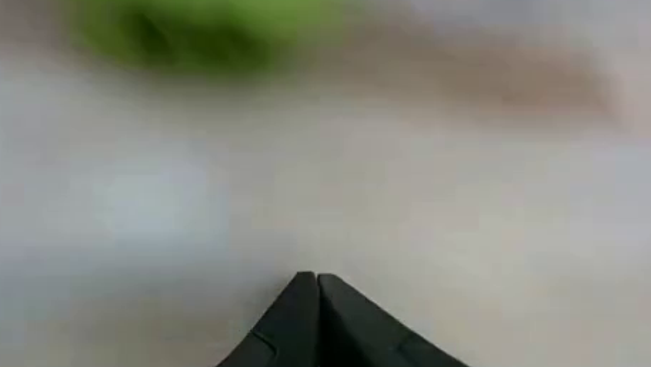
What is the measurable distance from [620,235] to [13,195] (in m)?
0.176

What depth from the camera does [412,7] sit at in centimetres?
15.1

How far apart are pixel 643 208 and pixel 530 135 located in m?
0.049

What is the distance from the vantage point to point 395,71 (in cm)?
14.2

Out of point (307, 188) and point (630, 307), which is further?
point (630, 307)

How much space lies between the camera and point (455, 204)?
138mm

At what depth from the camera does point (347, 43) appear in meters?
0.138

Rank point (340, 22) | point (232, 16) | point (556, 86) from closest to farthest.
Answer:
point (232, 16)
point (340, 22)
point (556, 86)

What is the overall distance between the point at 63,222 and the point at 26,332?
2.5 centimetres

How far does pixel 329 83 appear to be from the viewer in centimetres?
13.2

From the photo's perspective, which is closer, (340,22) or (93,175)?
(93,175)

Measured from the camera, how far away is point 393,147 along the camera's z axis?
13.4 centimetres

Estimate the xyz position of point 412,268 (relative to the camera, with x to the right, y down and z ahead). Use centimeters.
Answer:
(2.3, 2.3, 12.7)

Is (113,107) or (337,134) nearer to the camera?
(113,107)

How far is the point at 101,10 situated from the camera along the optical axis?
0.111 meters

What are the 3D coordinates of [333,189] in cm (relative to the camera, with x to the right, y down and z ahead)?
(0.2, 0.2, 12.4)

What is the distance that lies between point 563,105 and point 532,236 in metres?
0.049

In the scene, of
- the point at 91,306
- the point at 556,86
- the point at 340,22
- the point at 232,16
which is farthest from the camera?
the point at 556,86

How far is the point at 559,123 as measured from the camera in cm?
16.1

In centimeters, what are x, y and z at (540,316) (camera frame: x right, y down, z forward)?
(6.1, 3.8, 13.6)

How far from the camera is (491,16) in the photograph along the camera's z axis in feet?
0.531

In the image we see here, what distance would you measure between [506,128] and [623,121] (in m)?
0.051
